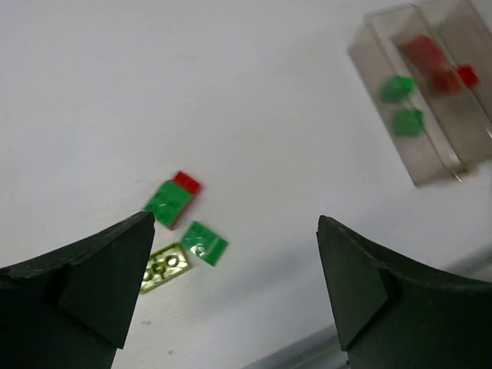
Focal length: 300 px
Q1. Is the green lego at x=207, y=245 wider than a width of 6 centimetres?
A1. No

Q2. Toward which side of the image, left or right, must the green brick at x=171, y=199 move to be horizontally centred?
A2. Right

Q3. the move from the green brick at x=171, y=199 to the green lego at x=207, y=245 in camera left/right, up/down, forward/back? Report lengths in centimetres.
A3. 3.8 centimetres to the right / 5.1 centimetres down / 0.9 centimetres forward

